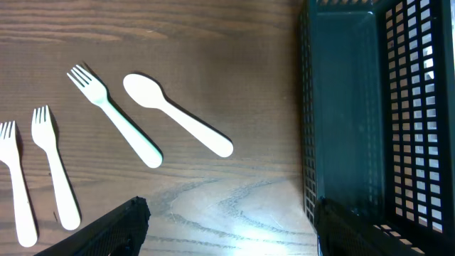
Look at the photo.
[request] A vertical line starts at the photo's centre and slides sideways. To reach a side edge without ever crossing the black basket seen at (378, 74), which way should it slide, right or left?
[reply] left
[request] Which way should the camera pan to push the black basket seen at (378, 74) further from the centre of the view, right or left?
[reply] left
